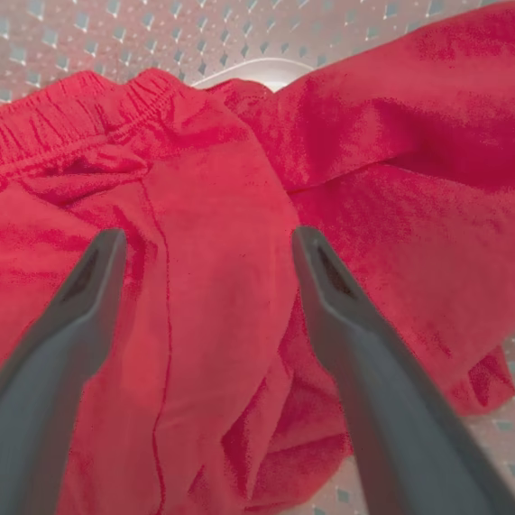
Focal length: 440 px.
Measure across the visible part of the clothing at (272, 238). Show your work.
Physical span ~ 19.0 cm
Endpoints: (246, 81), (314, 493)
Span in pixels = sqrt((314 - 246)**2 + (493 - 81)**2) = 418 px
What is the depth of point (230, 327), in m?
0.14
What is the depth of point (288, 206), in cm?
15.4
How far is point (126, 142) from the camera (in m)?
0.16
